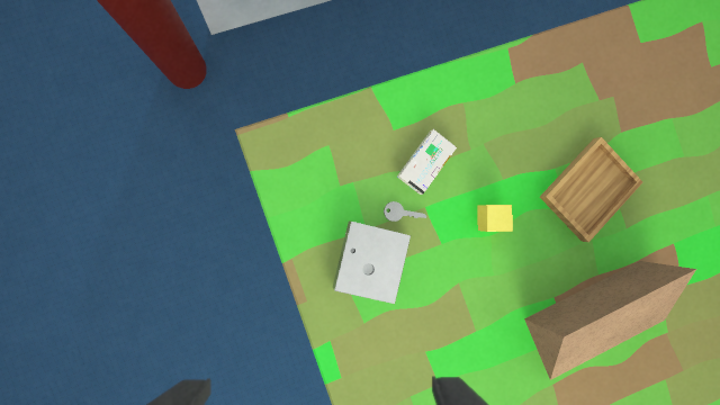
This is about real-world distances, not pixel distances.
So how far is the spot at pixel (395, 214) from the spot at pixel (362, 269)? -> 2.4 inches
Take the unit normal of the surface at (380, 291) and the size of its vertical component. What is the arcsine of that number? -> 90 degrees
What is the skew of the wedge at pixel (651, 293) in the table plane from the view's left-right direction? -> 24 degrees
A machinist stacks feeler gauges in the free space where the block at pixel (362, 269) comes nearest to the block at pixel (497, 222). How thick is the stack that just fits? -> 2.9 inches
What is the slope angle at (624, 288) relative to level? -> 90 degrees
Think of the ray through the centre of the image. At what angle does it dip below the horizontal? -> 82 degrees
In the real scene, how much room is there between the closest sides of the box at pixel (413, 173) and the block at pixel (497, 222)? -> 2.1 inches
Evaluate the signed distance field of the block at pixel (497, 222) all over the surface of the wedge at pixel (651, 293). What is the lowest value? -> 3.6 inches
